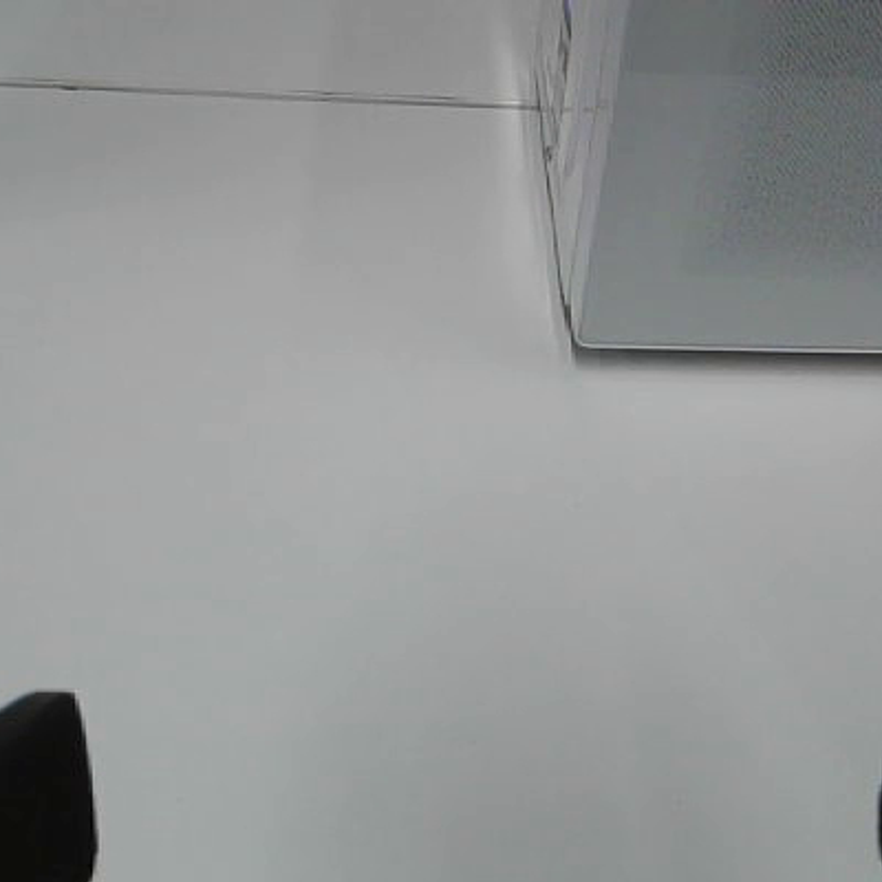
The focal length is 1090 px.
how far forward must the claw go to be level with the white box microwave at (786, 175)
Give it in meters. 0.364 meters.
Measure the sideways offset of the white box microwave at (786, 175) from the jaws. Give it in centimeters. Right 12.8 centimeters.
